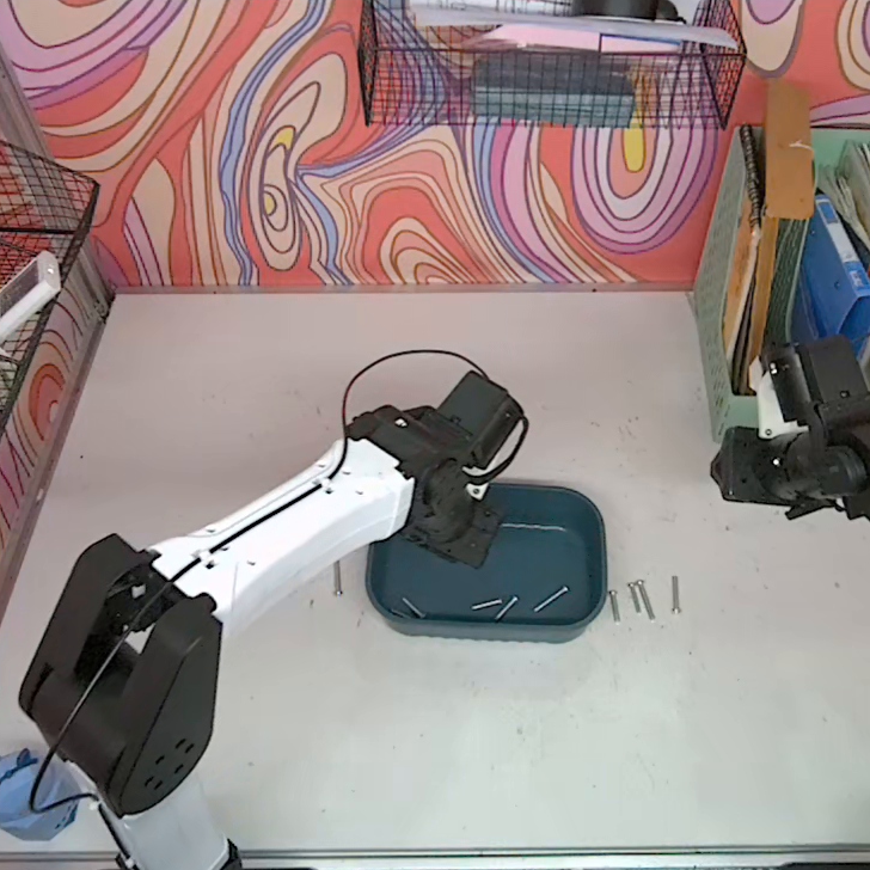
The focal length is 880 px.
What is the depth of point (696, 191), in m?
1.15
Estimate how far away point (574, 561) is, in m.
0.95
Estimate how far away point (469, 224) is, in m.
1.20
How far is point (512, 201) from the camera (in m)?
1.17
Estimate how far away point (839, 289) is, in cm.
95.0
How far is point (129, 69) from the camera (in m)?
1.00
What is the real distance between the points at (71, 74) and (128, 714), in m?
0.81
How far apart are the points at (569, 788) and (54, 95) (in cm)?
94.0
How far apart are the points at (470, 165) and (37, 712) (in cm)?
82.0
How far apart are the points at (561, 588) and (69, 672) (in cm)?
55.9
